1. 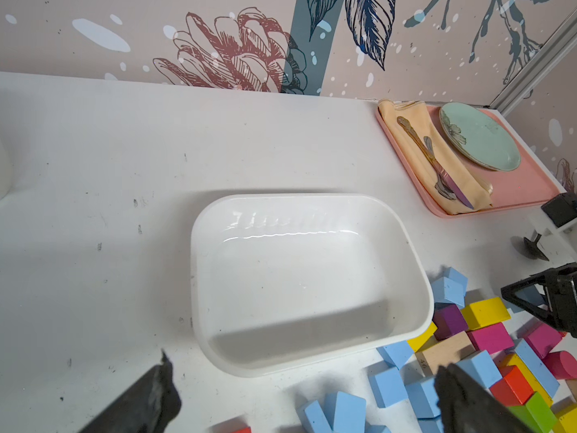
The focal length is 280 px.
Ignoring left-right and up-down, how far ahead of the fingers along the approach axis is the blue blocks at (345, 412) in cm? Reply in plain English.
8.6 cm.
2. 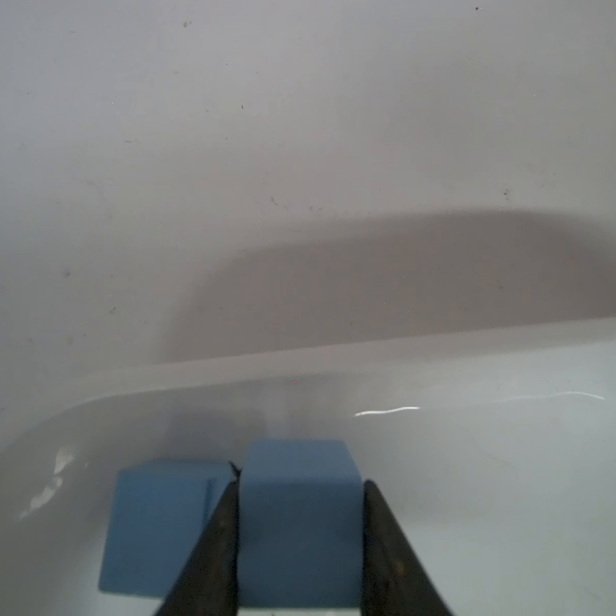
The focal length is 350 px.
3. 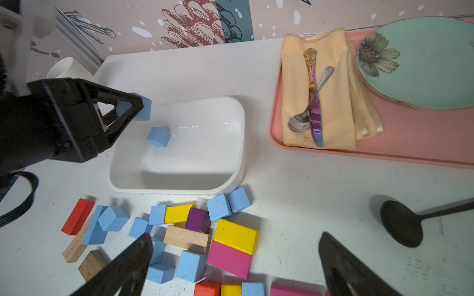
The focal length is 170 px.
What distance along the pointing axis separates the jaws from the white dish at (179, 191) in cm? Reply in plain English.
12.3 cm in the pointing direction.
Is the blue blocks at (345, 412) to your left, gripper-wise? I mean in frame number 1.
No
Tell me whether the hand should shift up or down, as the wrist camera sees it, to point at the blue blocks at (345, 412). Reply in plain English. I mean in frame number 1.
Go down to aim at the blue blocks at (345, 412).
